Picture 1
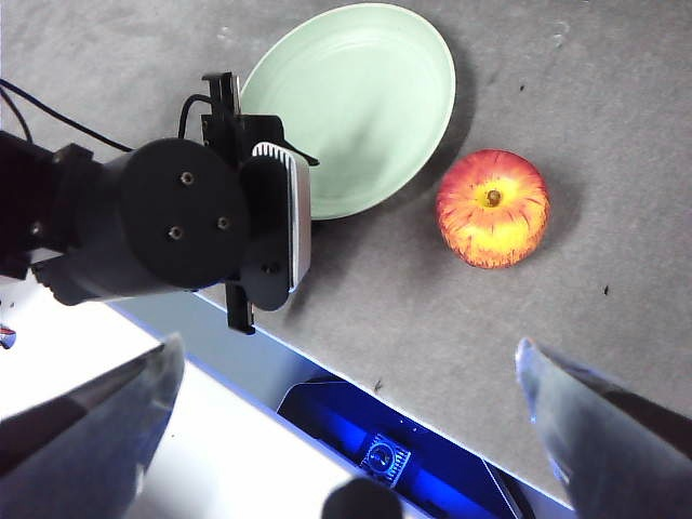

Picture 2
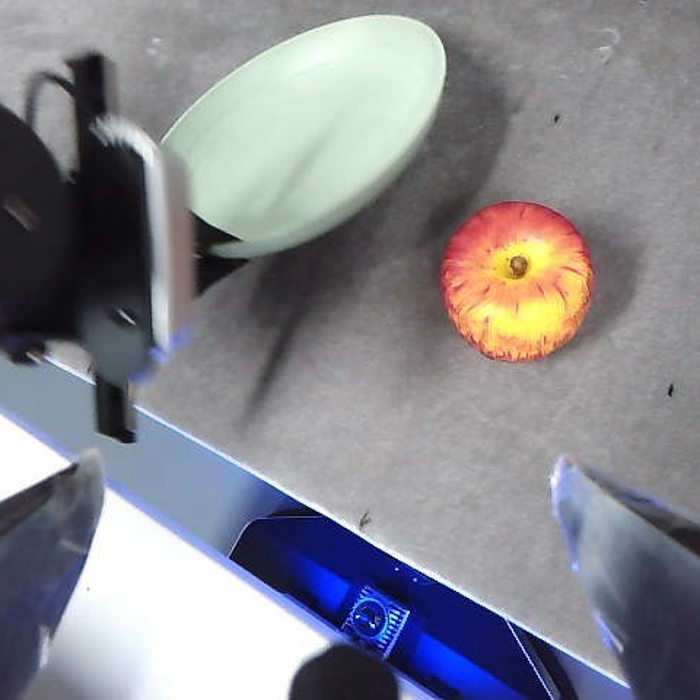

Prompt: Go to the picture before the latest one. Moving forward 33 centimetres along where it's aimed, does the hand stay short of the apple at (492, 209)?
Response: No

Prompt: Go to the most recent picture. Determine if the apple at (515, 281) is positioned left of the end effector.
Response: No

